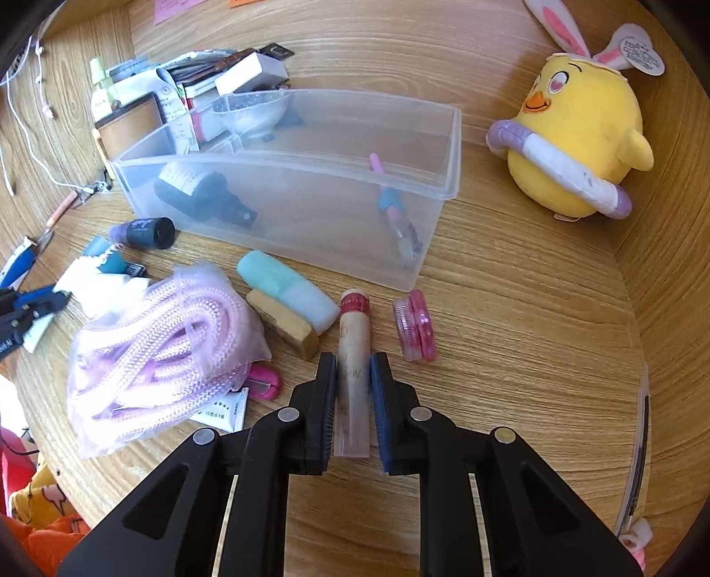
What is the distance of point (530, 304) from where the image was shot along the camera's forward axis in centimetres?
15.2

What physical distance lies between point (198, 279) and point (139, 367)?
2.23 inches

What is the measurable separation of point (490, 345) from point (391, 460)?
0.101 metres

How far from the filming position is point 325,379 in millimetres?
95

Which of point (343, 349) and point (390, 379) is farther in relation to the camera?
point (343, 349)

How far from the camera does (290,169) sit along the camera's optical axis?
111 millimetres

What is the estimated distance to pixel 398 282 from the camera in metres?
0.153

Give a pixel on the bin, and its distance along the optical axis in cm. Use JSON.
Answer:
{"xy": [399, 262], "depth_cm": 13.9}

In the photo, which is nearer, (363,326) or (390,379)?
(390,379)

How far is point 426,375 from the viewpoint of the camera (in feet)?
0.420

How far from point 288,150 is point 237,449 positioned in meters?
0.289

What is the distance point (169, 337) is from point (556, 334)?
0.221m

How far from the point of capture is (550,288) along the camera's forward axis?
0.524 feet

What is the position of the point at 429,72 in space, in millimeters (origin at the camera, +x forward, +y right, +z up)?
(242, 96, 270)

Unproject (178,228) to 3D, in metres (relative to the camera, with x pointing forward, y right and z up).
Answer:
(0.190, -0.142, 0.055)

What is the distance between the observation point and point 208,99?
0.264 m

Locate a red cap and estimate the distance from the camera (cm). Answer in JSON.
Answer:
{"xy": [355, 303], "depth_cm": 14.2}

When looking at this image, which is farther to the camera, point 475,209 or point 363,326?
point 475,209

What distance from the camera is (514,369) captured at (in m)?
0.128
